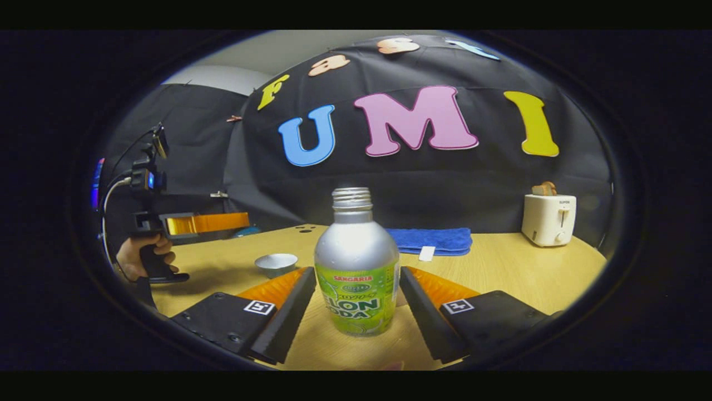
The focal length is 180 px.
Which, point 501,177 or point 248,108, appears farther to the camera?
point 248,108

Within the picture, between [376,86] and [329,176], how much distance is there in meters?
0.508

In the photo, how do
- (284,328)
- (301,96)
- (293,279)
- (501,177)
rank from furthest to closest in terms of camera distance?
(301,96) → (501,177) → (293,279) → (284,328)

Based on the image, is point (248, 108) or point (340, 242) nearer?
point (340, 242)

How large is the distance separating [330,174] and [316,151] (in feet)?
0.481

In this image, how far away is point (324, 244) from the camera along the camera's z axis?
0.466 feet

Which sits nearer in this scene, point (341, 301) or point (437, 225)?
point (341, 301)

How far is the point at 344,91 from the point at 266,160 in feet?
2.034

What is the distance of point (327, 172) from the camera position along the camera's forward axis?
786 mm

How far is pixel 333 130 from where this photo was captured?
717mm

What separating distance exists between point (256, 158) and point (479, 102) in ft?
3.992

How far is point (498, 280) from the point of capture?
26.3cm

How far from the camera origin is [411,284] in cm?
12.1

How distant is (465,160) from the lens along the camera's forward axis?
55.0cm

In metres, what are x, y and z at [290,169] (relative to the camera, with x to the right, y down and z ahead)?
(-0.347, -0.214, 0.868)

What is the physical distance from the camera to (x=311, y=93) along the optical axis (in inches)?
27.72

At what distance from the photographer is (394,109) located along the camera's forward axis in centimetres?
59.3

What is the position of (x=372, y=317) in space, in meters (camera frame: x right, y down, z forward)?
(0.015, 0.119, 0.135)

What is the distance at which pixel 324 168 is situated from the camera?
0.790m

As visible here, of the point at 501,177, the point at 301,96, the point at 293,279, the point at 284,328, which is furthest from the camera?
the point at 301,96

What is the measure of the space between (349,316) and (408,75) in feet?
2.762

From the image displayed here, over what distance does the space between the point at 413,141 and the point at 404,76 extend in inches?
13.22

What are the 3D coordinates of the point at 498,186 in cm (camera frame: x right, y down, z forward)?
(53.9, -8.2, 51.8)
